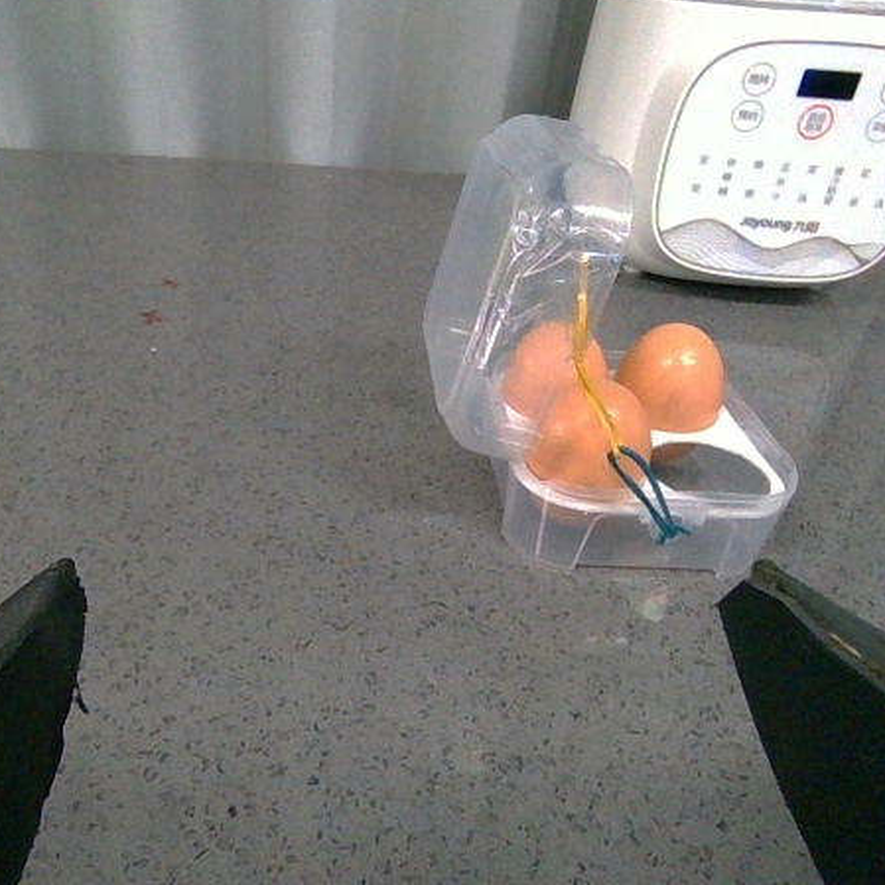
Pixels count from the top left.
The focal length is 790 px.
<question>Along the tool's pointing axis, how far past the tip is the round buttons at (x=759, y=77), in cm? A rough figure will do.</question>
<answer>roughly 39 cm</answer>
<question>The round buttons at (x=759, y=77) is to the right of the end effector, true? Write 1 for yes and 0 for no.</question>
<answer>1</answer>
